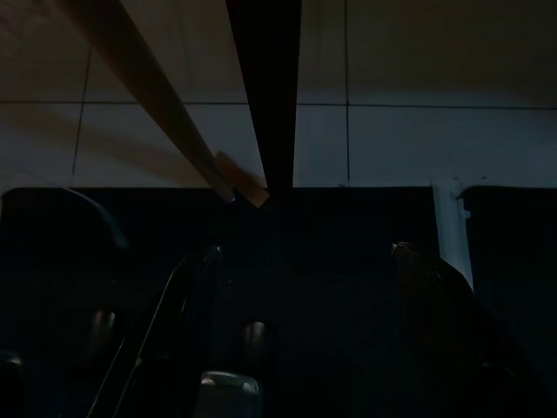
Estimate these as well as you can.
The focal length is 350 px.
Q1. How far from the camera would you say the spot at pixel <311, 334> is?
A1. roughly 647 mm

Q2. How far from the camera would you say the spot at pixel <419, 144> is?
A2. roughly 736 mm

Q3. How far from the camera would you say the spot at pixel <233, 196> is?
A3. roughly 693 mm

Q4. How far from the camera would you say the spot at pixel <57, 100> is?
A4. roughly 784 mm

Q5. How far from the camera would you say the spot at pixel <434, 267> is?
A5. roughly 92 mm

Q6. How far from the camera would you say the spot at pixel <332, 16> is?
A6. roughly 802 mm

